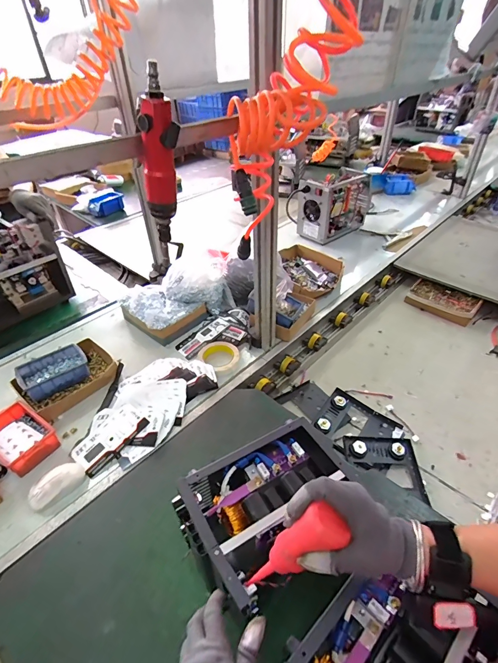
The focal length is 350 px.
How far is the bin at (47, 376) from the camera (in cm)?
83.6
